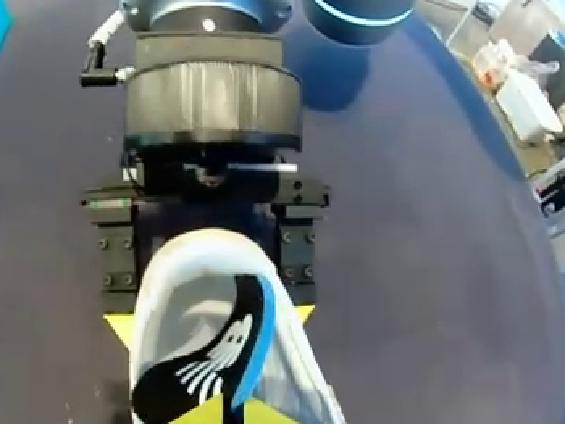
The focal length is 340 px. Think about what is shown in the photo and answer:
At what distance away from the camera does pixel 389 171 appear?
1.014 ft

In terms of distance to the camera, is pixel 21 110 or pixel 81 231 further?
pixel 21 110

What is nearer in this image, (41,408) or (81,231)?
(41,408)

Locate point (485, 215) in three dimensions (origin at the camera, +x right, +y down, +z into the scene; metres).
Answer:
(0.217, -0.005, 0.319)

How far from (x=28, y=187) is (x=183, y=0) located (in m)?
0.21

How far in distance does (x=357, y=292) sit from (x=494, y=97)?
222.6cm

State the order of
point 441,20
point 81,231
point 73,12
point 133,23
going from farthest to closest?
point 441,20 > point 73,12 > point 81,231 > point 133,23

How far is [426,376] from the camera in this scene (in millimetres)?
235

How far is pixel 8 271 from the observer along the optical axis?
20.1 cm

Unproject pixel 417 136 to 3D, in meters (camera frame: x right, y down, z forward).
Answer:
(0.144, -0.084, 0.340)

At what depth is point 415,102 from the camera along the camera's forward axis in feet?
1.20

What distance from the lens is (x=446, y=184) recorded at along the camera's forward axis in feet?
1.05

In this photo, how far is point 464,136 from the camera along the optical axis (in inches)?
14.29

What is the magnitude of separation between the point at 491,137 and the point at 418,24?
226 mm

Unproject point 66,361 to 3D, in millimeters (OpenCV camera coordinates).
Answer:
(-149, 101, 186)

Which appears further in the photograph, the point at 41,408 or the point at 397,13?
the point at 397,13

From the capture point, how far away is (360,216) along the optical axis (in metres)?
0.28

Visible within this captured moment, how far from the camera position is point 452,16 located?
89.03 inches

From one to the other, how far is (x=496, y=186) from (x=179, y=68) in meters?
0.37

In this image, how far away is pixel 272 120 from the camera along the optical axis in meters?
0.10

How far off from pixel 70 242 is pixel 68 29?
0.986ft

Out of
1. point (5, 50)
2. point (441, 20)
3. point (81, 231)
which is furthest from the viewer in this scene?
point (441, 20)

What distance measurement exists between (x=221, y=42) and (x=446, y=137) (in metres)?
0.30
